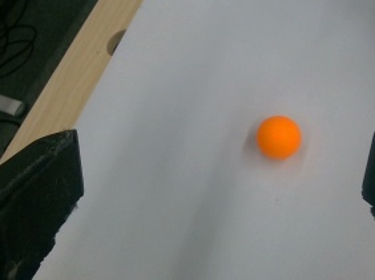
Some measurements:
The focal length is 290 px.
* **the ball located at [277, 138] aperture needed (m):** 0.04
